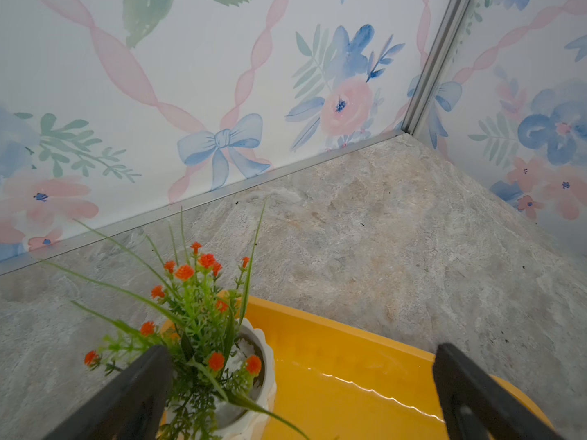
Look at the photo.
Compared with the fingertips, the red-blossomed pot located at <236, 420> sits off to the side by 1.9 in to the left.
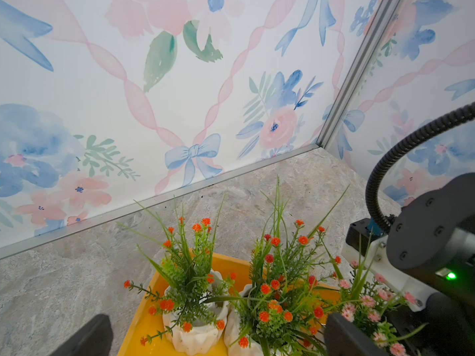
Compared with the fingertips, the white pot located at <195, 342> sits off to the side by 1.1 in to the left.
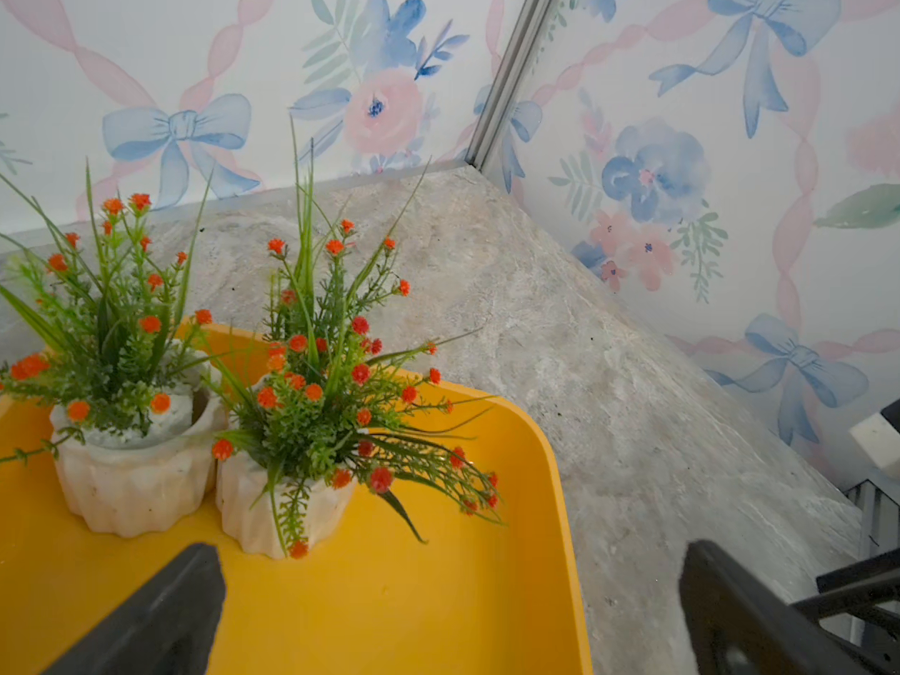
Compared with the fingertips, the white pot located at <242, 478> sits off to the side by 4.8 in to the left.
